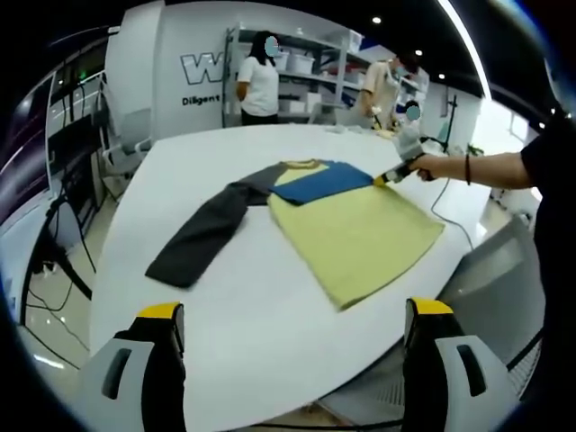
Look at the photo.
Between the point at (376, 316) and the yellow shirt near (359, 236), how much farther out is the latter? Depth-wise, the yellow shirt near (359, 236) exceeds the point at (376, 316) by 12.2 centimetres.
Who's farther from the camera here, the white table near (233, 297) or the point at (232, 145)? Between the white table near (233, 297) and the point at (232, 145), the object deeper in the scene is the point at (232, 145).
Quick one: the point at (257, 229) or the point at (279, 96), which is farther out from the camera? Out of the point at (279, 96) and the point at (257, 229), the one further from the camera is the point at (279, 96).
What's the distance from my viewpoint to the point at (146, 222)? The point at (146, 222) has a depth from the camera of 30.4 centimetres.
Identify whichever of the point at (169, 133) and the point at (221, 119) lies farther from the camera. Of the two, the point at (169, 133) and the point at (221, 119), the farther is the point at (221, 119).
